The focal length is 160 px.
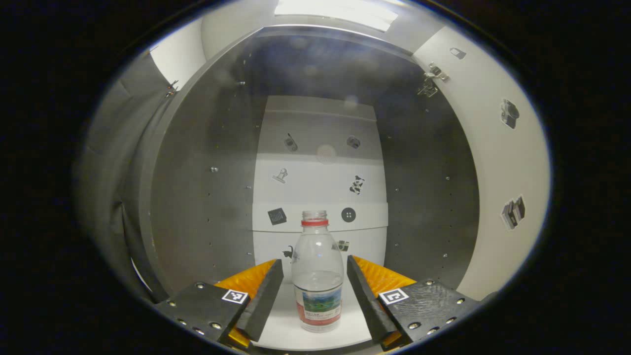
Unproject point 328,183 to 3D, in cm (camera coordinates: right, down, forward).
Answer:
(3.7, 1.2, 41.7)

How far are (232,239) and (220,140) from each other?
0.592ft

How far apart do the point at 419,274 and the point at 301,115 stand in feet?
1.950

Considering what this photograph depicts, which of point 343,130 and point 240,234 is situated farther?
point 343,130

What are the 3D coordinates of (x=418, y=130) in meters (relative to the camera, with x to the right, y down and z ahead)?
(0.242, -0.127, 0.293)

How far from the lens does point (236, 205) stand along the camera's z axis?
0.836 feet

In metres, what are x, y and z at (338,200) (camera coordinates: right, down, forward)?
(0.064, 0.065, 0.408)

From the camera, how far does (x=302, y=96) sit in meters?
0.483

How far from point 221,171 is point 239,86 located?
165 mm

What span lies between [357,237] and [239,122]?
41.3cm

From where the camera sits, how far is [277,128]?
439 mm

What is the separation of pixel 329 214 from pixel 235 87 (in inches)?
14.82

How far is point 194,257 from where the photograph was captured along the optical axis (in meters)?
0.107

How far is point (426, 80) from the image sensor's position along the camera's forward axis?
0.707 feet

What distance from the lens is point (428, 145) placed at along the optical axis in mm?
263

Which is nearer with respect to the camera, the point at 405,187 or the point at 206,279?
the point at 206,279

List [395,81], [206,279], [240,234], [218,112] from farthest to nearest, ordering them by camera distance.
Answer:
[395,81] > [240,234] > [218,112] > [206,279]

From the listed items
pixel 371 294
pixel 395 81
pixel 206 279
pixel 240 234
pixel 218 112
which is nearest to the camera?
pixel 371 294

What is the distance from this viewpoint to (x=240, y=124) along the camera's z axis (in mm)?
249

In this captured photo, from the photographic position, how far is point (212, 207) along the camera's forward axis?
0.545 ft

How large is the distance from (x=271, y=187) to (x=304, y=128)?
21.9 centimetres

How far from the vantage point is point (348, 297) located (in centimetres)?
25.3

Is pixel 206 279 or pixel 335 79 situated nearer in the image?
pixel 206 279
